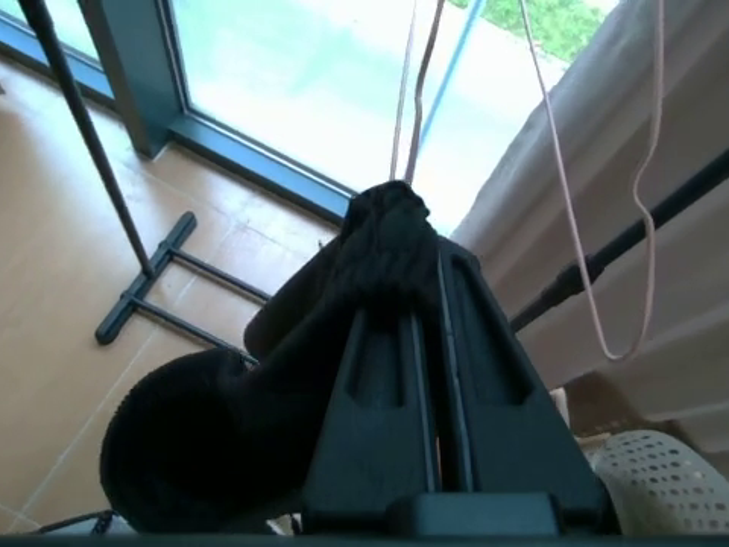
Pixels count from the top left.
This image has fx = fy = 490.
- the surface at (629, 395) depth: 1.019 m
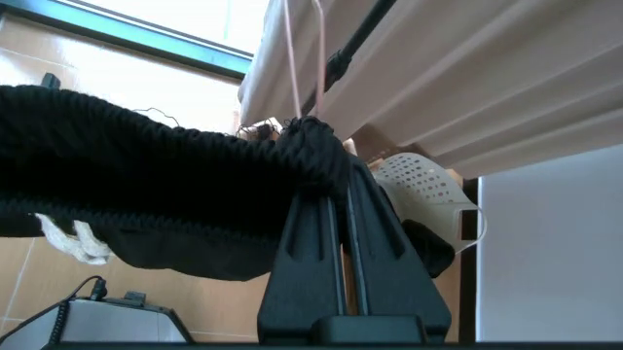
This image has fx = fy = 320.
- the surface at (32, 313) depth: 0.915 m
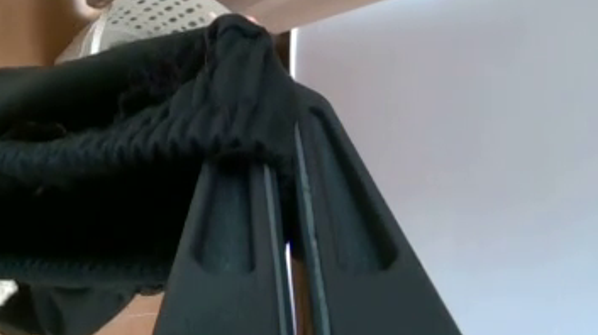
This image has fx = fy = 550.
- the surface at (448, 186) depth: 1.313 m
